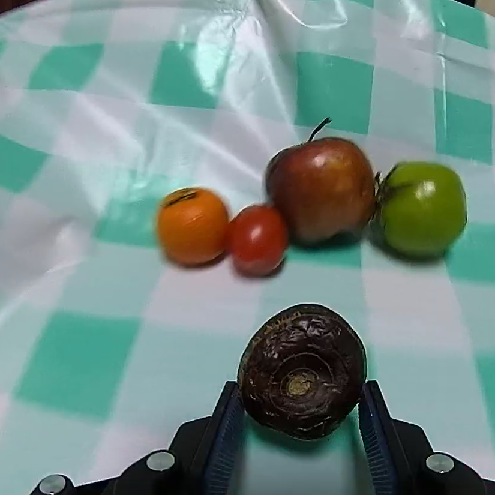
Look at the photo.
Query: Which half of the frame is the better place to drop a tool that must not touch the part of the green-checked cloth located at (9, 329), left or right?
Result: Right.
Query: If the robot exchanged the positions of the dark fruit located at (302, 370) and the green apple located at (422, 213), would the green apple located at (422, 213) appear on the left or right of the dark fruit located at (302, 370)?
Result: Left.
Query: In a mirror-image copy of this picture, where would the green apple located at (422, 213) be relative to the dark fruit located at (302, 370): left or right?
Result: Left.
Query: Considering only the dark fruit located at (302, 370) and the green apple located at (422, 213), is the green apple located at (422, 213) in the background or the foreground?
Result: The background.
